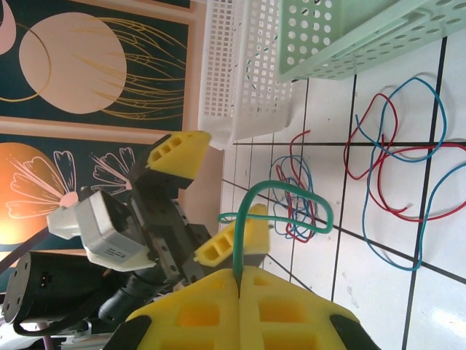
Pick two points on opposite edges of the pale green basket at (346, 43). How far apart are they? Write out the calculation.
Real size ~ 15.0 cm
Opposite edges: (279, 40), (432, 40)
Apparent size = 432 - 279 = 153 px
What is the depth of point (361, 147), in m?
0.31
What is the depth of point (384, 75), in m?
0.28
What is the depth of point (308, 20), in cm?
33.1
